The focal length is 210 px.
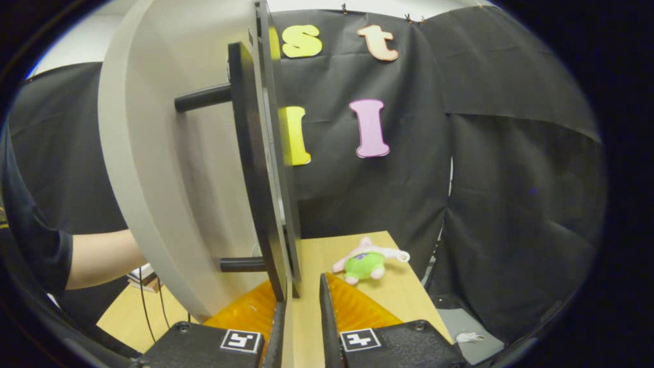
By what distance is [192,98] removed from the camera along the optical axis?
0.074 m

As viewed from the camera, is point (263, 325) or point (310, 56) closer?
point (263, 325)

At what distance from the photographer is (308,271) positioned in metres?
0.577

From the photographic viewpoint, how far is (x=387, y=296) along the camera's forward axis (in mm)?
460

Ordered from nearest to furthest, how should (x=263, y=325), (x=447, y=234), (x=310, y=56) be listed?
(x=263, y=325) → (x=310, y=56) → (x=447, y=234)

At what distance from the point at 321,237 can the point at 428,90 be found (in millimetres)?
1006

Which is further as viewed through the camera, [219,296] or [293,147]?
[293,147]

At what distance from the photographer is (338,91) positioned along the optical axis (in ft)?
2.790

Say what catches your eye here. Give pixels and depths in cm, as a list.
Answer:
- open cabinet door (168, 172): 7.0 cm
- small plush toy (368, 262): 49.9 cm
- wooden table (394, 294): 46.3 cm

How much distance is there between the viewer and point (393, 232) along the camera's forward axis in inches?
39.90

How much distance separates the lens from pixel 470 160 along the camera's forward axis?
797mm

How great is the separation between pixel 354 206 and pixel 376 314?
888mm

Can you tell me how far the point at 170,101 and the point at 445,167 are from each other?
1.113 meters

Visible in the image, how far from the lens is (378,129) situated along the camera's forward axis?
0.895 meters

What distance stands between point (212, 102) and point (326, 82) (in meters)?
0.899

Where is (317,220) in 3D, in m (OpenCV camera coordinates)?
(-0.045, 0.194, 0.966)

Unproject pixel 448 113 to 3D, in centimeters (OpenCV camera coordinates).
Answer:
(61.8, -40.2, 84.2)

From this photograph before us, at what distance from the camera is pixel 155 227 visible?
0.187 ft
